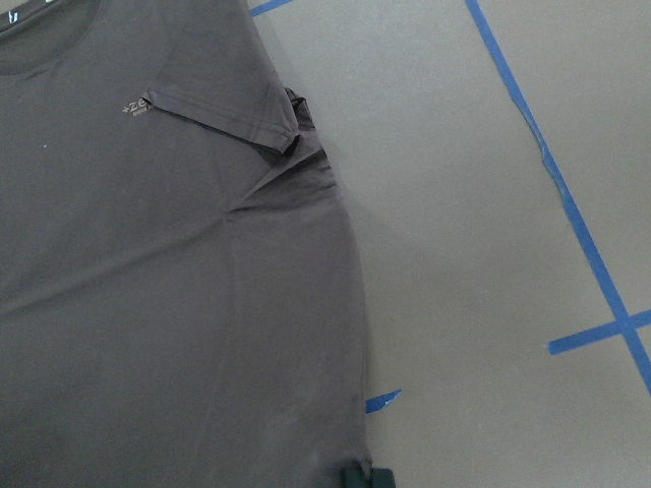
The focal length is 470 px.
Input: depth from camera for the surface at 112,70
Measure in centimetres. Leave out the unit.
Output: 50
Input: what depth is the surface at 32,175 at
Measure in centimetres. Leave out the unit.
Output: 49
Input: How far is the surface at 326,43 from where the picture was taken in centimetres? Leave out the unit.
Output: 46
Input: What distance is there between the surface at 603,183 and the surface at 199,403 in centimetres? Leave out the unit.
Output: 38
